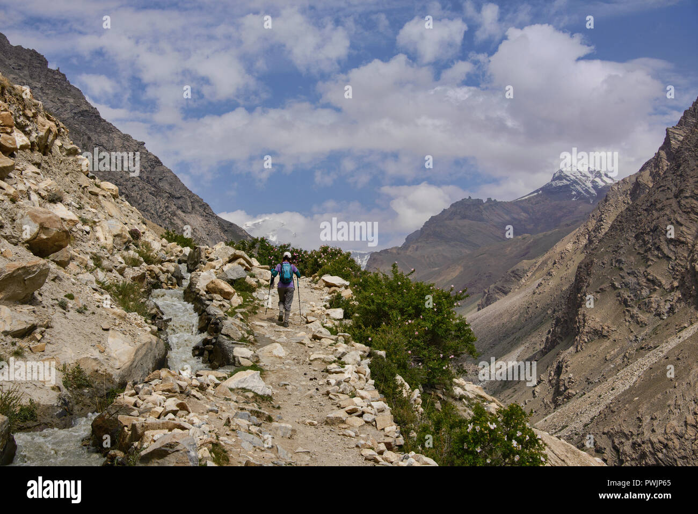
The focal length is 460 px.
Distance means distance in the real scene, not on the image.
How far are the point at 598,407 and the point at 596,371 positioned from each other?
67.5ft

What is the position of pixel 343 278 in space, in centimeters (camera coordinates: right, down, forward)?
(-29, 111, 2384)

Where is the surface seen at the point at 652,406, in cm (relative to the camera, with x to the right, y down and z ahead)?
(3047, 1506, 4625)

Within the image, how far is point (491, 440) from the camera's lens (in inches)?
340

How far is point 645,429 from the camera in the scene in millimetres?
44531

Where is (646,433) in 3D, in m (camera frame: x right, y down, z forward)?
(28.54, 16.88, 44.09)

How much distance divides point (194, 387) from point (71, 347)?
261cm

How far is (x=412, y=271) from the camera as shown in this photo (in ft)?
58.2

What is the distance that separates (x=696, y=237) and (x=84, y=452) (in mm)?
95872

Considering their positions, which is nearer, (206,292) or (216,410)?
(216,410)

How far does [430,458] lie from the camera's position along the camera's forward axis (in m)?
8.56

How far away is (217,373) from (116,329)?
2545mm

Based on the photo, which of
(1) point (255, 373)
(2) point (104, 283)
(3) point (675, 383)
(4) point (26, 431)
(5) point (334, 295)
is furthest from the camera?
(3) point (675, 383)

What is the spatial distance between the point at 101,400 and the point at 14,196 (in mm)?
6264

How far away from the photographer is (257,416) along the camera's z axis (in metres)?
9.09

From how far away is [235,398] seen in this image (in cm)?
959

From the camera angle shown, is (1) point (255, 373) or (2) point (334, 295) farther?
(2) point (334, 295)

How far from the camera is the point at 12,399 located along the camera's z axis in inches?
291

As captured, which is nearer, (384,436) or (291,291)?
(384,436)

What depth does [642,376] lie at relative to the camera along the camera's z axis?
5203 centimetres

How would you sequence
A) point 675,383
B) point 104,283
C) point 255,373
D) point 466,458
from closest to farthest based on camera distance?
point 466,458
point 255,373
point 104,283
point 675,383

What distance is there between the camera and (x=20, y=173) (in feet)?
43.1
